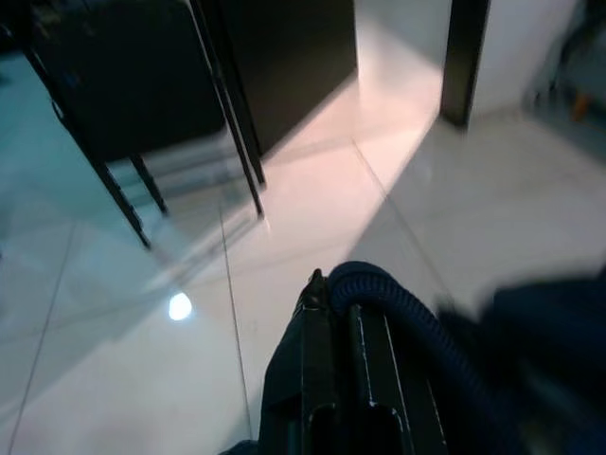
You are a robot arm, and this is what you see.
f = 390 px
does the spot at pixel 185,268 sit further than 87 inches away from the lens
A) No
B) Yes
A

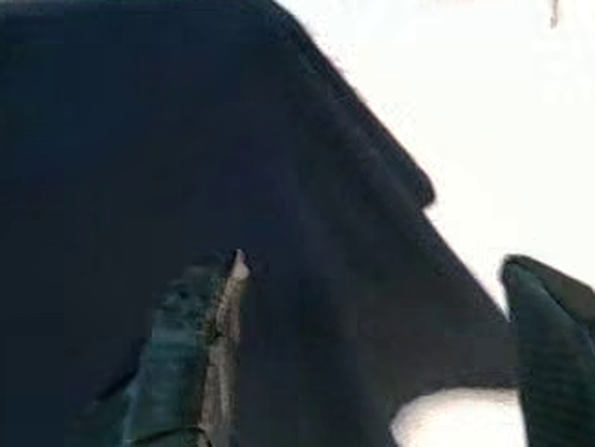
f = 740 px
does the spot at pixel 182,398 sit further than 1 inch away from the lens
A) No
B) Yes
B

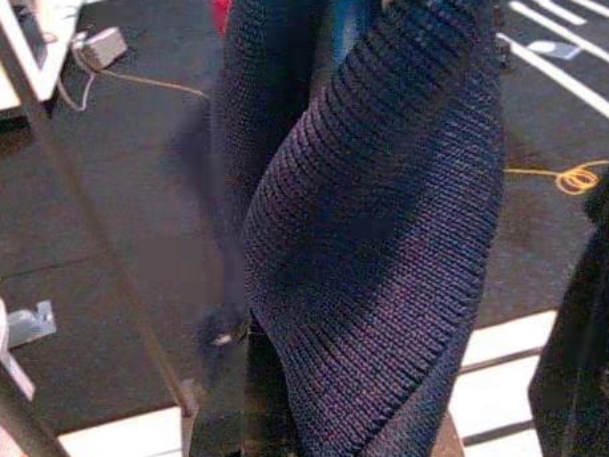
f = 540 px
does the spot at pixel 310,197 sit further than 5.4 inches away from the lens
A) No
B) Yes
A

